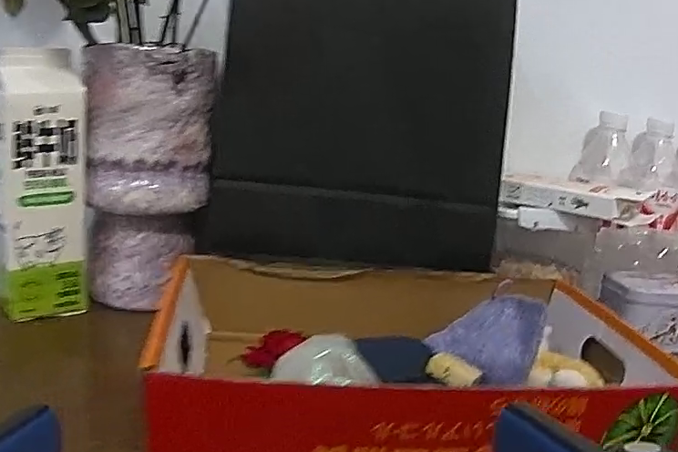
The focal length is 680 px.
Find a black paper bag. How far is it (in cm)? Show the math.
Pixel: (365, 85)
Edges: (218, 102), (504, 132)
Span in pixels = sqrt((504 - 218)^2 + (132 - 102)^2) = 288 px
True span ≈ 25.5 cm
Distance = focal length * true span / span in pixels = 680 * 25.5 / 288 = 60.2 cm
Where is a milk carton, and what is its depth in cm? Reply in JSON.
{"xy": [36, 101], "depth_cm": 53.8}
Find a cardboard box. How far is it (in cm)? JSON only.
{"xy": [224, 426], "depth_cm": 34.0}
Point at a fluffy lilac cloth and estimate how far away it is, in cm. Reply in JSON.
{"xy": [498, 335], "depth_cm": 44.1}
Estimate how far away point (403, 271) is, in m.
0.611
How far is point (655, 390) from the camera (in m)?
0.350
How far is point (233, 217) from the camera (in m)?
0.606
